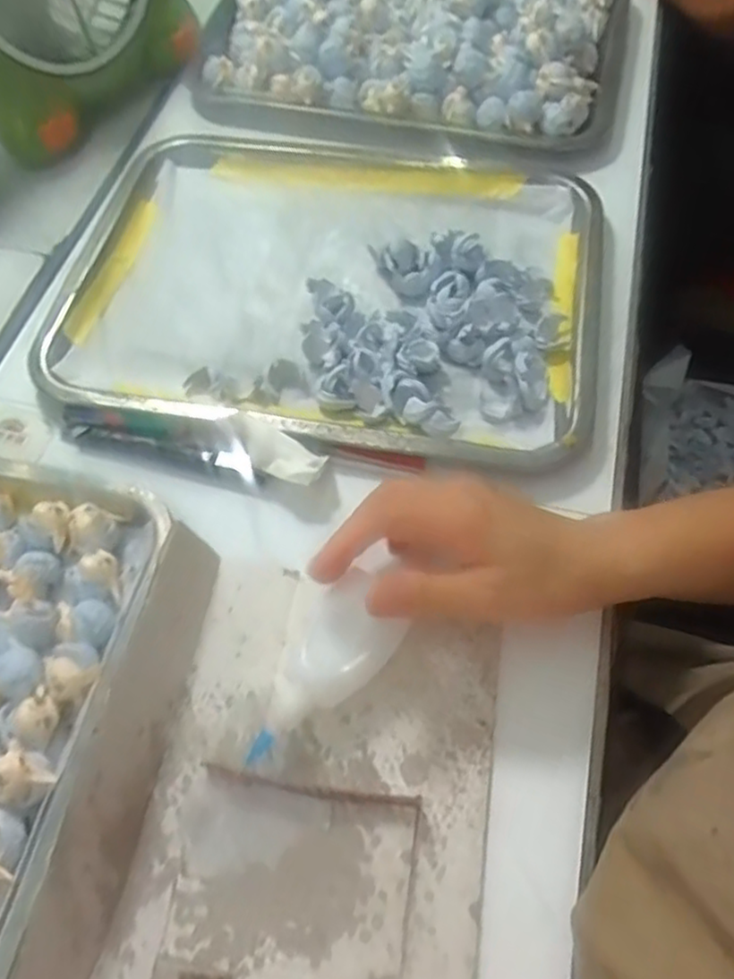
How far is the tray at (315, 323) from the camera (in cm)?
48.1
